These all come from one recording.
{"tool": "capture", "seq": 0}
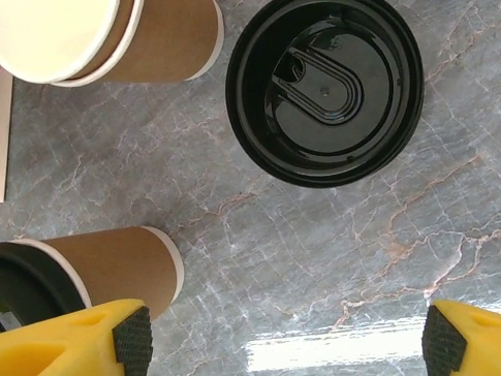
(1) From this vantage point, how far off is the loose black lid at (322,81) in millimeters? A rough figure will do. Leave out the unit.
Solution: 188
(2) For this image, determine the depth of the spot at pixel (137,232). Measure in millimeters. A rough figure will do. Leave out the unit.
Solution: 278
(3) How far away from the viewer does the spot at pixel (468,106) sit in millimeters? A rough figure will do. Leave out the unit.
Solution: 196
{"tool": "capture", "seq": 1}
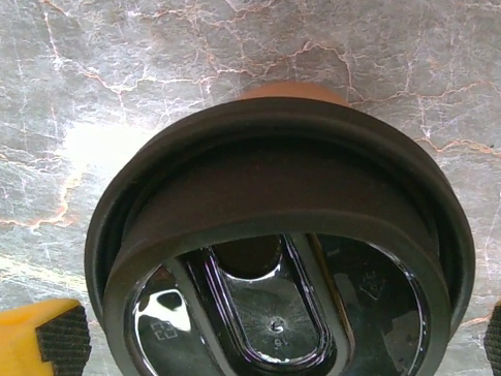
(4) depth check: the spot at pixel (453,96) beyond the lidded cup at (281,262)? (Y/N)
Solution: Y
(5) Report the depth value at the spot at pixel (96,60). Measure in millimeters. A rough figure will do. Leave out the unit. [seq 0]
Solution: 172
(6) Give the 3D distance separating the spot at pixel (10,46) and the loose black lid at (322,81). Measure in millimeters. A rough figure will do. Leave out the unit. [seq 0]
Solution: 143
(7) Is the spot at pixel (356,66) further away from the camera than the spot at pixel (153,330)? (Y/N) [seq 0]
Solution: N
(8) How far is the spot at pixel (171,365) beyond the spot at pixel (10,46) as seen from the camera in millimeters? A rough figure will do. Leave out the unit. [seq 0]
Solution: 120
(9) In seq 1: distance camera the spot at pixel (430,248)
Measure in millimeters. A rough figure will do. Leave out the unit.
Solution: 74
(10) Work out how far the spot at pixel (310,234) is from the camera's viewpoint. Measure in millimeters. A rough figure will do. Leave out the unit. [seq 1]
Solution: 71
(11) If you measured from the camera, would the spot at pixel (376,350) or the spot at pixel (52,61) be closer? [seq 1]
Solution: spot at pixel (376,350)
